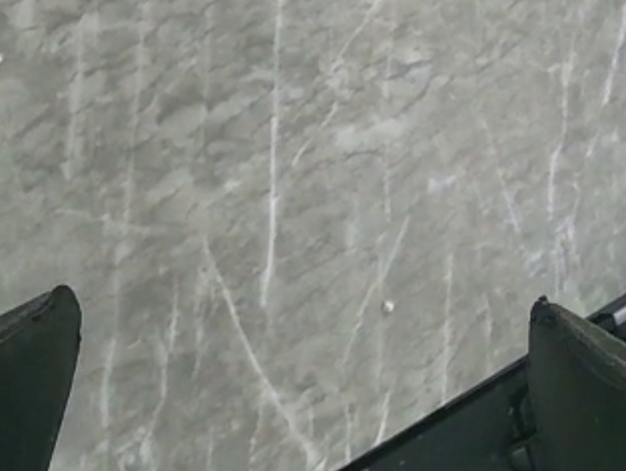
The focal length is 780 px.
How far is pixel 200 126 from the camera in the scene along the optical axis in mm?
392

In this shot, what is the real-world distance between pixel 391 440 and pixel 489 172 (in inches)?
7.00

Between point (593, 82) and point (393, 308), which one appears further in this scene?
point (593, 82)

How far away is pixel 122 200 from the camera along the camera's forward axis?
0.370 m

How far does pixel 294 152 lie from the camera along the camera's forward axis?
0.420 metres

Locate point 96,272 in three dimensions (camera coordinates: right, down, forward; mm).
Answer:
(-100, 17, 364)

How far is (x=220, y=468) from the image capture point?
1.305ft

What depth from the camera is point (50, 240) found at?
0.353m

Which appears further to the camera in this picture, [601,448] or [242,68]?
[242,68]

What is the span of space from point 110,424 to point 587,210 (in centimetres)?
35.8

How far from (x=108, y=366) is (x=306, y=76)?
0.598 feet

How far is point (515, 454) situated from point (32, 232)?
331 millimetres

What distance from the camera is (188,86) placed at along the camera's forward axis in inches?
15.26

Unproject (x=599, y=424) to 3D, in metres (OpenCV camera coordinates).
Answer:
(0.041, 0.027, 0.111)

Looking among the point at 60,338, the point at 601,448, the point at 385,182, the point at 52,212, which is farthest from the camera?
the point at 385,182

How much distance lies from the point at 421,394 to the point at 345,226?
0.375ft

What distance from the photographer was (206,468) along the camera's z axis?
0.394m

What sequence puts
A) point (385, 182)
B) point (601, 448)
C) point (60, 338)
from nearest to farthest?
point (601, 448), point (60, 338), point (385, 182)

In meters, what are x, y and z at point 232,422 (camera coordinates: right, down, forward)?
(-0.041, 0.095, 0.401)

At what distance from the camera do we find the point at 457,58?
484mm

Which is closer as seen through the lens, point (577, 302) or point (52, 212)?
point (52, 212)

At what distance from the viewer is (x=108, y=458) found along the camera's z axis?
36.8 cm

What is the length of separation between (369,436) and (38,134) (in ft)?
0.797
